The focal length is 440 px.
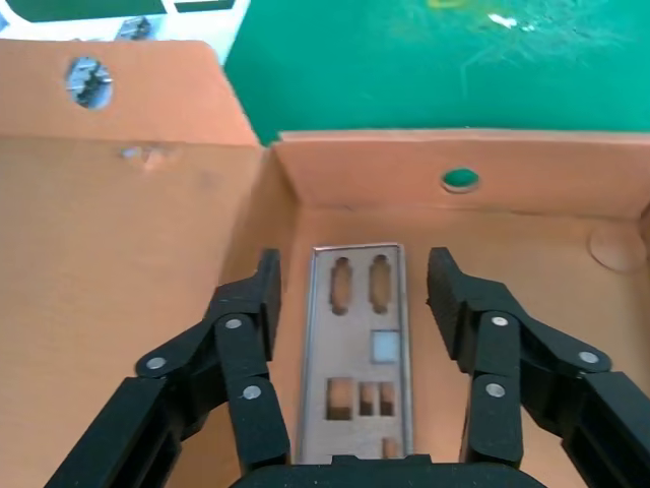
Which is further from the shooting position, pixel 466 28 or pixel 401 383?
pixel 466 28

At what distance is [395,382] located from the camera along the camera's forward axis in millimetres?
190

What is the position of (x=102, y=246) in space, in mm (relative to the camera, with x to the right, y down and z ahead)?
(-93, 1, 184)

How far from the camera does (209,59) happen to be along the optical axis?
0.191 metres

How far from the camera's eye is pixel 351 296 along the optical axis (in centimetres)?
21.3

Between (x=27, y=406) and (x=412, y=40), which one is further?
(x=412, y=40)

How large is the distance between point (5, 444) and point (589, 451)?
0.577 feet

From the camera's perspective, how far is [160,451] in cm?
9.3

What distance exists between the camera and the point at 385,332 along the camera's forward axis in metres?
0.201

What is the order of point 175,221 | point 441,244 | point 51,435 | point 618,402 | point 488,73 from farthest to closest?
1. point 488,73
2. point 441,244
3. point 175,221
4. point 51,435
5. point 618,402

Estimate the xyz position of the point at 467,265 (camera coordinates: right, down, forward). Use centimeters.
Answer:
(6.9, 1.1, 21.4)

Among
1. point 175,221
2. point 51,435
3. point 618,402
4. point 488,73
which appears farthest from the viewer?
point 488,73

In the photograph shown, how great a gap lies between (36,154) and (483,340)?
0.737ft

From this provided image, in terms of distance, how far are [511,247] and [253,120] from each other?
181 mm

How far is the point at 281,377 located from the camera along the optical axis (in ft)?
0.659

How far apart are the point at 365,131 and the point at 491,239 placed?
8.2 cm

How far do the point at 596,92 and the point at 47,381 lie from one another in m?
0.315

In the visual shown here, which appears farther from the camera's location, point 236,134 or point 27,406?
point 236,134

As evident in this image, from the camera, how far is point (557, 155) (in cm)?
19.0

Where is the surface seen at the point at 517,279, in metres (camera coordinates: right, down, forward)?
(0.090, 0.017, 0.206)

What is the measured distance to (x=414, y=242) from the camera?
22.5cm

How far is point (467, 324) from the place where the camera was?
0.128 meters

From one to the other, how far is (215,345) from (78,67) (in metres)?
0.170
